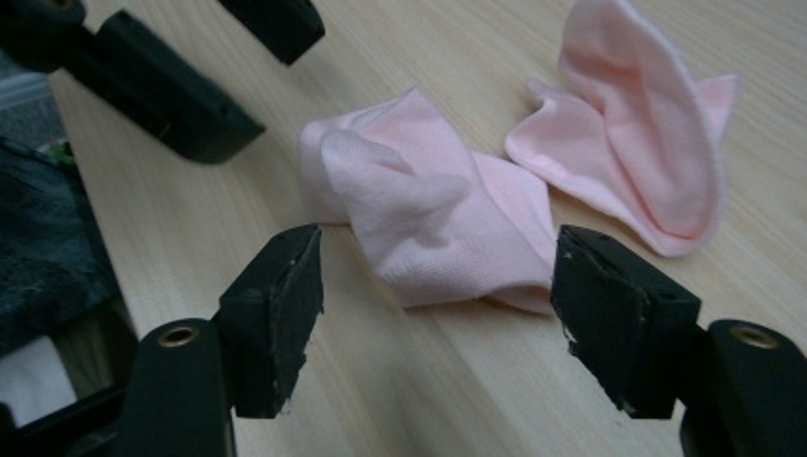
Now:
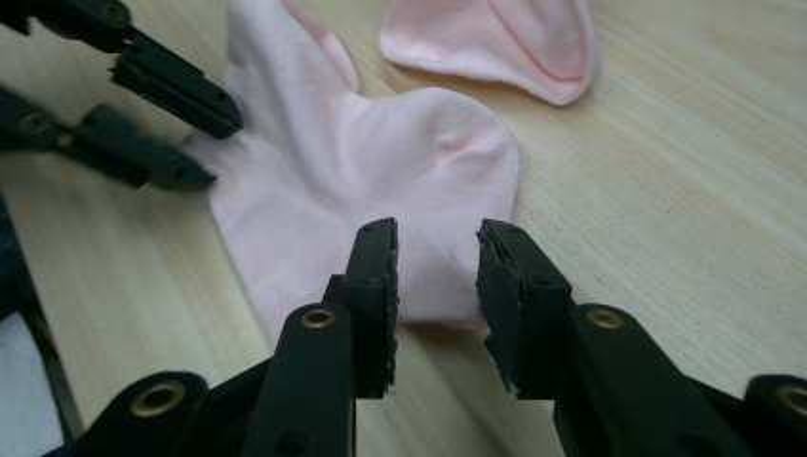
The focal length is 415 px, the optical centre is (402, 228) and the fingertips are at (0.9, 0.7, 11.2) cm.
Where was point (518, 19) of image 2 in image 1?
[642, 169]
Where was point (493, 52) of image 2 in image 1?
[612, 190]
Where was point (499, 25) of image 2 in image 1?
[613, 164]
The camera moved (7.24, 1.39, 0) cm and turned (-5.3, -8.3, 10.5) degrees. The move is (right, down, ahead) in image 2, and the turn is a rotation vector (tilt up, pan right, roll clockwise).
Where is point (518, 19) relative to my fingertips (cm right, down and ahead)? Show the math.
Same point in image 1: (642, 169)
Lens distortion: small
Corrected for the turn = (642, 169) rotated by (5.3, 8.3, -10.5) degrees = (716, 67)
Parallax in x = 716 - 518 = 198 px
Pixels from centre = 716 - 402 = 314 px
Depth = (focal length × move right - pixels from centre × move ahead) / parallax = (415 × 7.24 - 314 × 0) / 198 = (3004.6 - 0) / 198 = 3004.6 / 198 = 15.2 cm
Right of the camera = (x - centre x) × depth / focal length = (518 - 402) × 15.2 / 415 = 4.2 cm
Down from the camera = (y - centre y) × depth / focal length = (19 - 228) × 15.2 / 415 = -7.7 cm
Offset = (right, down, depth) - fingertips = (4.2, -7.7, 15.2) - (0.9, 0.7, 11.2) = (3.3, -8.4, 4.0) cm
Between the fingers? no
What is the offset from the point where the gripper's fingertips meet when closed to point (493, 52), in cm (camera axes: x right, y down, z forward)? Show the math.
Same point in image 1: (612, 190)
Lens distortion: small
Corrected for the turn = (612, 190) rotated by (5.3, 8.3, -10.5) degrees = (683, 98)
Parallax in x = 683 - 493 = 190 px
Pixels from centre = 683 - 402 = 281 px
Depth = (focal length × move right - pixels from centre × move ahead) / parallax = (415 × 7.24 - 281 × 0) / 190 = (3004.6 - 0) / 190 = 3004.6 / 190 = 15.8 cm
Right of the camera = (x - centre x) × depth / focal length = (493 - 402) × 15.8 / 415 = 3.5 cm
Down from the camera = (y - centre y) × depth / focal length = (52 - 228) × 15.8 / 415 = -6.7 cm
Offset = (right, down, depth) - fingertips = (3.5, -6.7, 15.8) - (0.9, 0.7, 11.2) = (2.6, -7.4, 4.6) cm
Between the fingers? no
